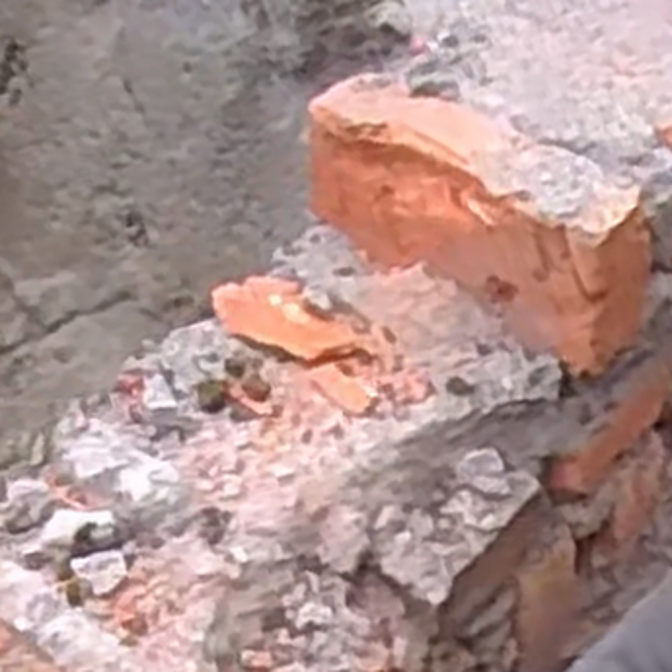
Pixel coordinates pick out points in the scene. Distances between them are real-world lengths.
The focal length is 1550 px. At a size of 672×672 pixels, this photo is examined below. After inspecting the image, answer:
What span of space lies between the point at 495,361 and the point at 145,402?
0.482 feet

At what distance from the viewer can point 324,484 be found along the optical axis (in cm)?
61.6

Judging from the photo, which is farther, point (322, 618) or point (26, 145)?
point (26, 145)

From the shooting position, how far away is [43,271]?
3.074 feet

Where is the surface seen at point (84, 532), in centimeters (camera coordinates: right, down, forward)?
(-9.6, 7.5, 58.9)

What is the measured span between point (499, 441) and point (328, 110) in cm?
16.0

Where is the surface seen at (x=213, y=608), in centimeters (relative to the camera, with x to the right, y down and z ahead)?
(-4.6, 10.1, 57.5)

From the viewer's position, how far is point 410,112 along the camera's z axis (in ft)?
2.185

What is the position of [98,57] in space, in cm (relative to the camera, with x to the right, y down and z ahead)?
(-13.7, -16.1, 89.1)

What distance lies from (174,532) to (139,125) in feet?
1.150

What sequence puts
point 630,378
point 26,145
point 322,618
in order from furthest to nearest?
point 26,145 > point 630,378 > point 322,618

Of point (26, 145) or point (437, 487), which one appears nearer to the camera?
point (437, 487)

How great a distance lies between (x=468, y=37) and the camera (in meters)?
0.701

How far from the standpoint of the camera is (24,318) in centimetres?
94.5

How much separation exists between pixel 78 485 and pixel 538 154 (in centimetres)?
22.8

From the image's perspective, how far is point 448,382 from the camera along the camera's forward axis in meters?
0.645

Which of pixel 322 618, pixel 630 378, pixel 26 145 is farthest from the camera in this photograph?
pixel 26 145

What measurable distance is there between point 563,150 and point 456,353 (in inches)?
3.75

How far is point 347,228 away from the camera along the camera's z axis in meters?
0.687

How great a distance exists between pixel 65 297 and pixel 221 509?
1.180ft

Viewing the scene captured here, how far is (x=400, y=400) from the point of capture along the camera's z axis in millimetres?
643

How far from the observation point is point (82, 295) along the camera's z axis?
923 mm
